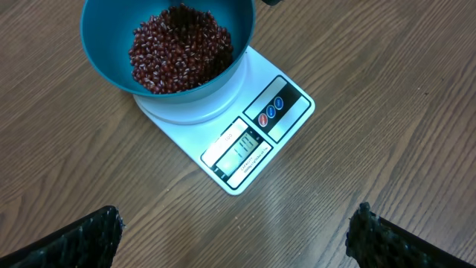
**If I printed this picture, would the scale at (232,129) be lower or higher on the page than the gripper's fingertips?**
Higher

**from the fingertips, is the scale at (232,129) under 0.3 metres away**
Yep

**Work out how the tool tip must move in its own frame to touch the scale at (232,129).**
0.008 metres left, 0.046 metres down and 0.185 metres forward

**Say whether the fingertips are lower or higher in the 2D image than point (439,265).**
Higher

